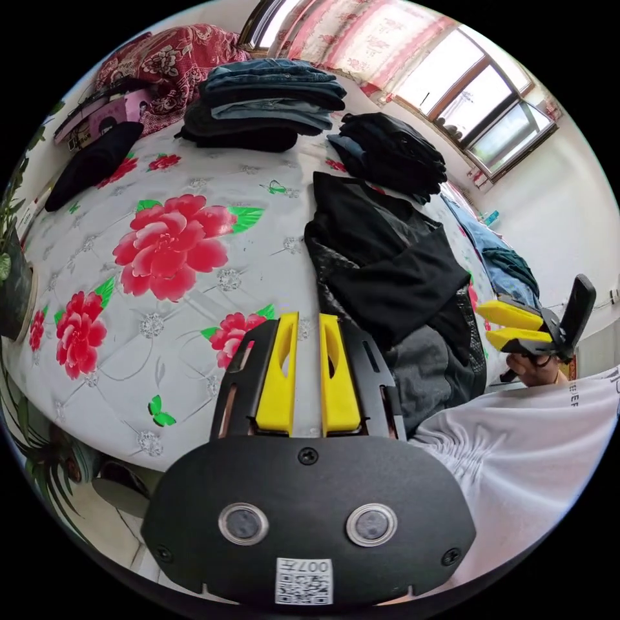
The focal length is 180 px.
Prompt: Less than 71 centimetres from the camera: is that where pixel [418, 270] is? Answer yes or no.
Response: yes

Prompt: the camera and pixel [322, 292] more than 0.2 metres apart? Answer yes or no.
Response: yes

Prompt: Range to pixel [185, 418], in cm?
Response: 16.5 centimetres

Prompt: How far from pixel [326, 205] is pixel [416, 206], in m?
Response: 0.539 metres

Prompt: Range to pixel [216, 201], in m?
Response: 0.278 metres

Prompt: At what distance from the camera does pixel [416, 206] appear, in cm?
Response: 59.7 centimetres

